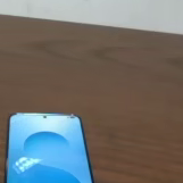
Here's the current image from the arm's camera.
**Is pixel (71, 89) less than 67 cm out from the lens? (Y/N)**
Y

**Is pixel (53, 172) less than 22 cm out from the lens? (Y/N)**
N

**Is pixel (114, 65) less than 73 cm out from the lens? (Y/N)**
Y

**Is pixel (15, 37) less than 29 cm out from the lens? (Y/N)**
N

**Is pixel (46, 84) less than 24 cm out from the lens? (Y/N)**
N

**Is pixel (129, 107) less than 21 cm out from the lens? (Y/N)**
N

